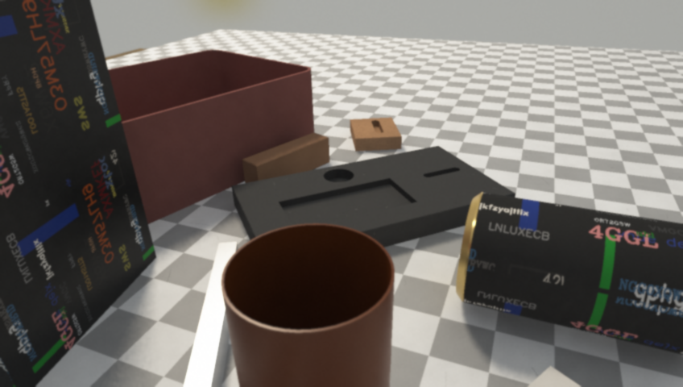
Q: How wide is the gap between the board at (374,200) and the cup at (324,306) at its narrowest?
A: 7.4 centimeters
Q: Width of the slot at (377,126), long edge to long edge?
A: 0.9 centimeters
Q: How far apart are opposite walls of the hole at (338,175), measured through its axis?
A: 2.6 centimeters
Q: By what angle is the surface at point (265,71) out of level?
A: 90°
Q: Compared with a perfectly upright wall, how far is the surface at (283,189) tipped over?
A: 90°
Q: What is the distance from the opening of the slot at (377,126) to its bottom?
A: 0.8 centimeters
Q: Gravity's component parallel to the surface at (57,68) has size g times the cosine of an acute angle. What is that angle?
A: 0°
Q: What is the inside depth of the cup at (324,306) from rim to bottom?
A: 8.1 centimeters
